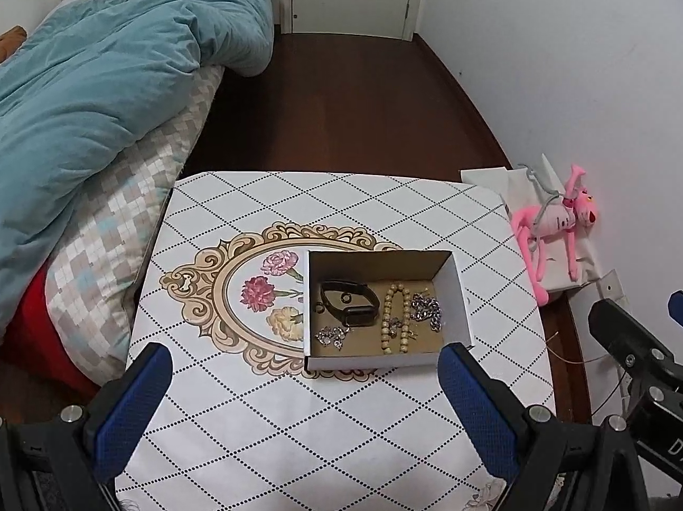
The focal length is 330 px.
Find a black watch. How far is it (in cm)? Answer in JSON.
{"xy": [354, 316], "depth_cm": 35.7}
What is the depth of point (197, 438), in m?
0.304
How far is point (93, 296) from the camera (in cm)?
36.9
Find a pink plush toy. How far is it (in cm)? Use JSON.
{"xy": [553, 219], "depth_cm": 69.8}
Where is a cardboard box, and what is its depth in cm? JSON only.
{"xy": [433, 271], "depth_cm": 39.1}
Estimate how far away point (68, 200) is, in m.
0.384
